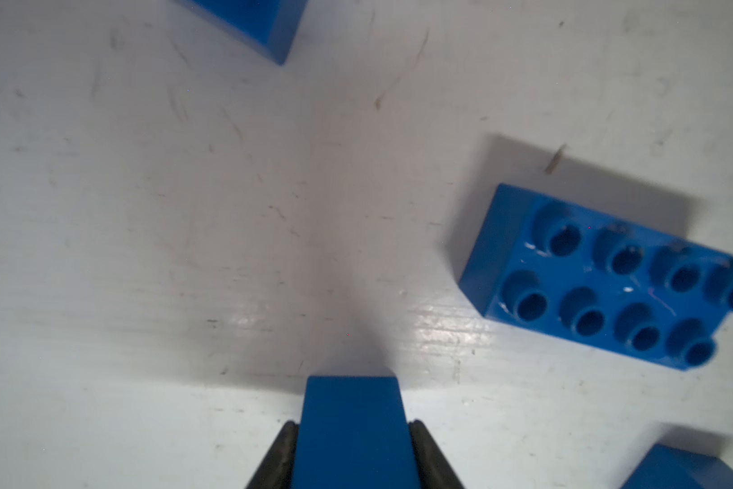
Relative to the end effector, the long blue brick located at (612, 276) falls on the right.
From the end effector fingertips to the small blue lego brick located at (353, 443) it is 1.5 cm.
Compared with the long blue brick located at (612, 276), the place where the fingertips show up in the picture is lower.
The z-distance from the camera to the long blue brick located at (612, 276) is 7.1 cm.
